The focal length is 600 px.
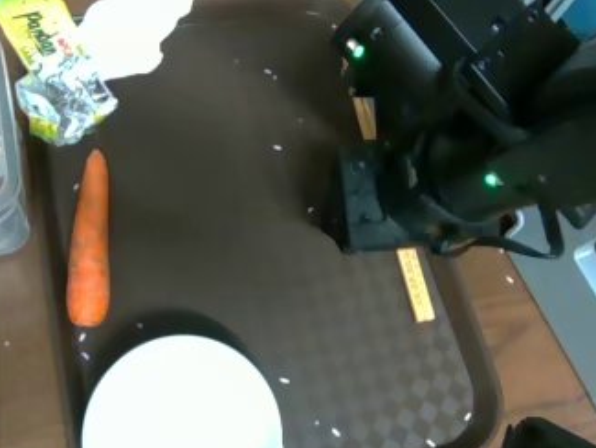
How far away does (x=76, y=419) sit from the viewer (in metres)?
0.38

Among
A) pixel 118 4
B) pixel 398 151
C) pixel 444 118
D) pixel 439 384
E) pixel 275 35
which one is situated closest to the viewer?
pixel 444 118

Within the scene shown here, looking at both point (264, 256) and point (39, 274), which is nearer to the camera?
point (39, 274)

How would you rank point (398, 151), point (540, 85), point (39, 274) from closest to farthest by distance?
point (540, 85) → point (398, 151) → point (39, 274)

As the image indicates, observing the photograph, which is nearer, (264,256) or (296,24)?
(264,256)

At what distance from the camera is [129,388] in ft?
1.19

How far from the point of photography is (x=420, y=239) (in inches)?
14.39

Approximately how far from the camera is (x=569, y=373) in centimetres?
47.3

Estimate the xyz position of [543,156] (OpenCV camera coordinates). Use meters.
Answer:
(0.098, -0.027, 0.254)

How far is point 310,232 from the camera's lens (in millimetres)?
469

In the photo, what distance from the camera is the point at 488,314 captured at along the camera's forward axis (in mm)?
477

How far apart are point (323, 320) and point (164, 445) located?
14.5 cm

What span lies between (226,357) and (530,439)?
29.2 centimetres

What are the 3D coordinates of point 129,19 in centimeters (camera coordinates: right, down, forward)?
(-14.0, -16.9, 48.2)

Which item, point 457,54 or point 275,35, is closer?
point 457,54

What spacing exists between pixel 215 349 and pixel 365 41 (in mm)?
204

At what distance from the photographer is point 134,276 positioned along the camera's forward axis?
424 mm

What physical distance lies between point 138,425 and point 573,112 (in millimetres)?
296

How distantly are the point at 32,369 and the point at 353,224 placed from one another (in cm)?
23.6

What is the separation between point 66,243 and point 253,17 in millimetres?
264

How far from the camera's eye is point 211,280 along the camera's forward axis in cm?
43.6

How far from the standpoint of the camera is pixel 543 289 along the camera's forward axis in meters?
0.48

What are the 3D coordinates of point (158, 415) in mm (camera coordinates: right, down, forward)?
(-91, 124, 375)
